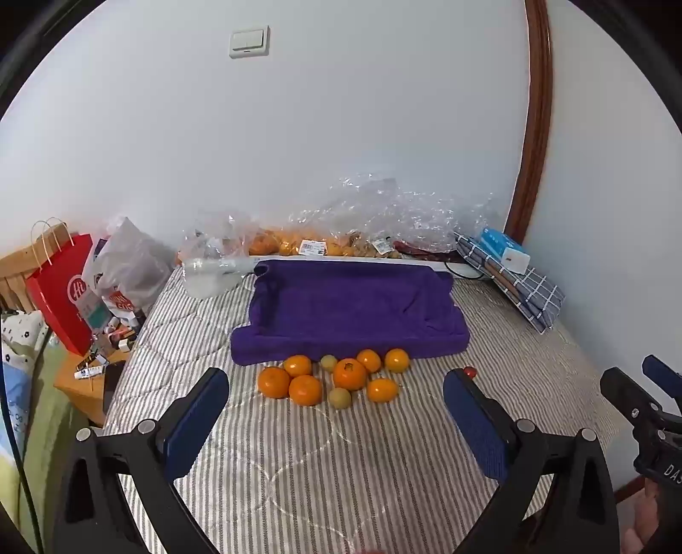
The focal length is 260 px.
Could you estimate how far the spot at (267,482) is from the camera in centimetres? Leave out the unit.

22.0

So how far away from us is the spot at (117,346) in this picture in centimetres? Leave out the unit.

51.7

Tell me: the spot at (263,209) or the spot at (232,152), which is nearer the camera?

spot at (232,152)

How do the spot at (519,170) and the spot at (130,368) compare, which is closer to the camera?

spot at (130,368)

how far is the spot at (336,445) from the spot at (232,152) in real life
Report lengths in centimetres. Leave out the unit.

60.9

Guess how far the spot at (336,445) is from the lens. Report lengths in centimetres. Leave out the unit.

26.5

